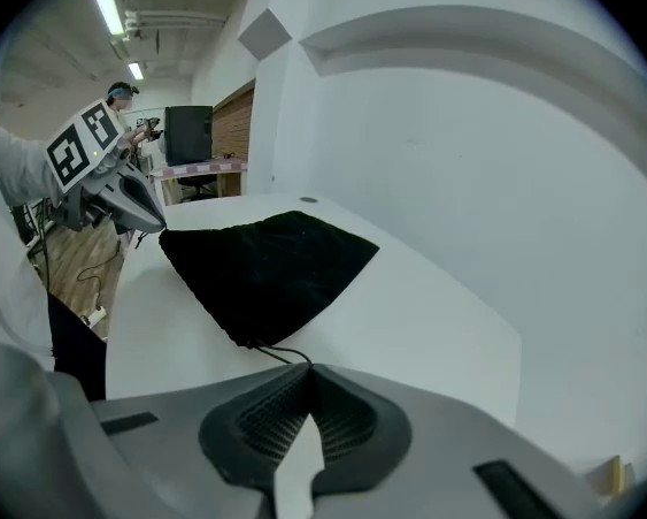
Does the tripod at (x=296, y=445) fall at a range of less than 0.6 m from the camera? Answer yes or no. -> This photo doesn't show any tripod.
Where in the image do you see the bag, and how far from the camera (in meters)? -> (x=263, y=269), 0.243 m
